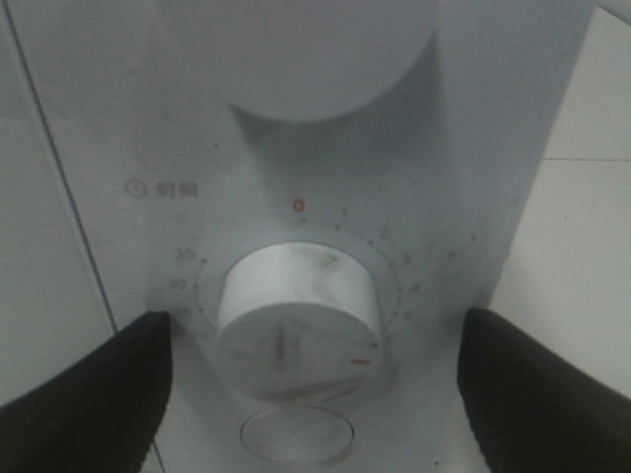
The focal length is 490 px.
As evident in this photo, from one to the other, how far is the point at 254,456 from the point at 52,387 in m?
0.10

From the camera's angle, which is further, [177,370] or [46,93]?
[177,370]

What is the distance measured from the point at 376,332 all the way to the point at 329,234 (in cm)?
2.3

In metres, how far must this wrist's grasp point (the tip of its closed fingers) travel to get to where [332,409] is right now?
0.04

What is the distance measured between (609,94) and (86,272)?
54.1 centimetres

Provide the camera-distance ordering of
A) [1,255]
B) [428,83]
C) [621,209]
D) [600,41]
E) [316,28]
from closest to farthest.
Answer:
[316,28]
[428,83]
[1,255]
[621,209]
[600,41]

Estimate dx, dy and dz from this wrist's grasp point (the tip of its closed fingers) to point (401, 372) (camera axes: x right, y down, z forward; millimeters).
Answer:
(24, 12, 17)

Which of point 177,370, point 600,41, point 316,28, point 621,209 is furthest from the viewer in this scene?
point 600,41

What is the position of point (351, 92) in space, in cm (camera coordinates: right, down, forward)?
(0.5, -1.8, 6.9)

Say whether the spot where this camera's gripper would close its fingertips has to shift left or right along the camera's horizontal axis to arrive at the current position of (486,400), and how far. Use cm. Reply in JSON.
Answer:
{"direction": "right", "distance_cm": 3.6}

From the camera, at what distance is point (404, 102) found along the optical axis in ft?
0.29

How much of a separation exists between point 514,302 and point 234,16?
250mm

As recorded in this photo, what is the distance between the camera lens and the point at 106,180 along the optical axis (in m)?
0.10

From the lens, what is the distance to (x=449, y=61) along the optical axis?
0.08 metres

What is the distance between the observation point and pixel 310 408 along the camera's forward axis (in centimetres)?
14.8

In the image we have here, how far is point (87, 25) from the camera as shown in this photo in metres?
0.08

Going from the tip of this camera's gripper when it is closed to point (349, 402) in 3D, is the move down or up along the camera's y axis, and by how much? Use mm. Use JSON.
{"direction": "down", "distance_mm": 24}

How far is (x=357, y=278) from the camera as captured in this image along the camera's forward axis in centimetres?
10.7

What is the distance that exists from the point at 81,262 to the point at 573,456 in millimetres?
103

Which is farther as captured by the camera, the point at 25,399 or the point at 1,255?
the point at 1,255

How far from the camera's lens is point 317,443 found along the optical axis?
0.525 ft

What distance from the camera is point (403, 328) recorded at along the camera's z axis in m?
0.13

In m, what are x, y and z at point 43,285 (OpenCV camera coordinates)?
(-0.064, 0.016, 0.118)

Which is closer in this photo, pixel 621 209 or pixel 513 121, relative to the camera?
pixel 513 121

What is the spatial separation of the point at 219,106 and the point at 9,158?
0.04 m

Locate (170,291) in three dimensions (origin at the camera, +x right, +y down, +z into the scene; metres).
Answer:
(-0.035, 0.018, 0.118)

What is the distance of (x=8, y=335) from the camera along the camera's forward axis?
0.425 ft
